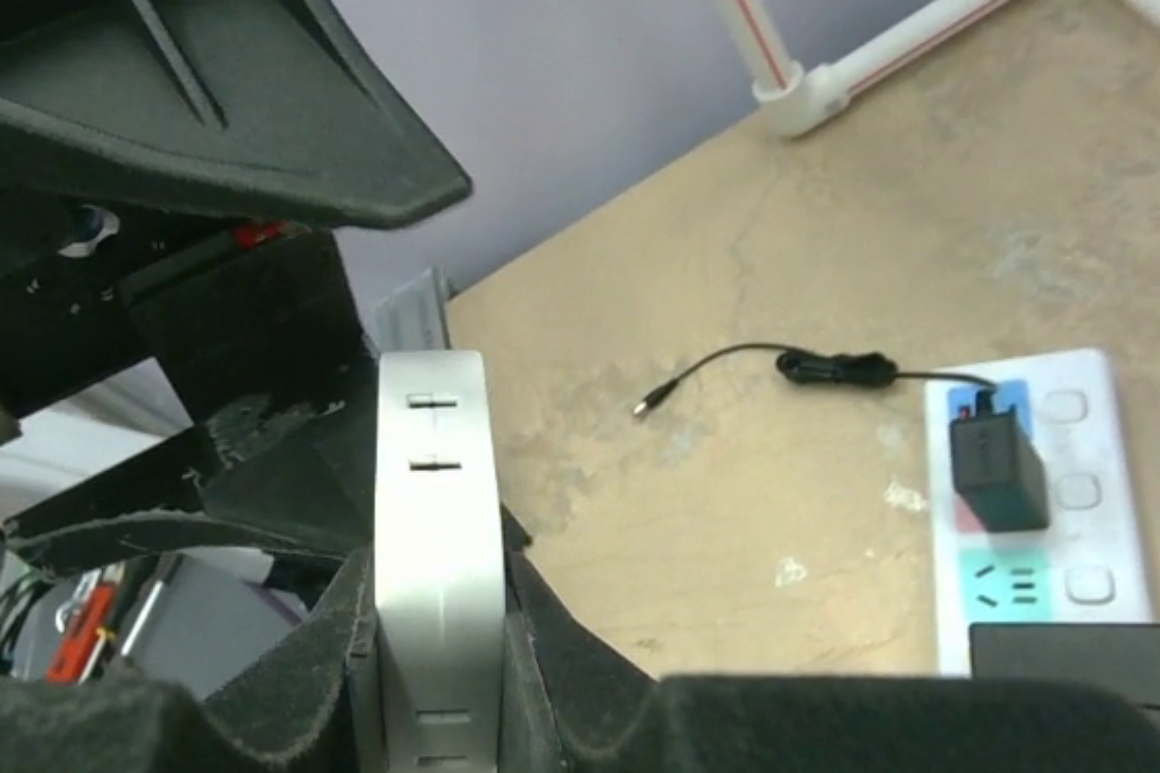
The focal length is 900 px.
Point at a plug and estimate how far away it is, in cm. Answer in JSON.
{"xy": [999, 469], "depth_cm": 36.8}
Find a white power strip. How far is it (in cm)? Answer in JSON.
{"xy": [1047, 575], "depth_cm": 38.1}
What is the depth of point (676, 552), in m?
0.53
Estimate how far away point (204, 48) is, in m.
0.14
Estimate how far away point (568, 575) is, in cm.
56.1
